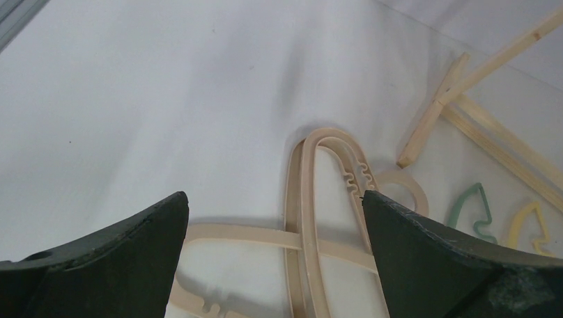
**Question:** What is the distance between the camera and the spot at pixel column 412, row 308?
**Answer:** 0.096 m.

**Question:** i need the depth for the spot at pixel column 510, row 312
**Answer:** 0.058 m.

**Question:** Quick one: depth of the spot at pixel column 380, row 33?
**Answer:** 0.501 m.

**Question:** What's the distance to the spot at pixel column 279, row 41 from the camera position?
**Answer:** 0.426 m.

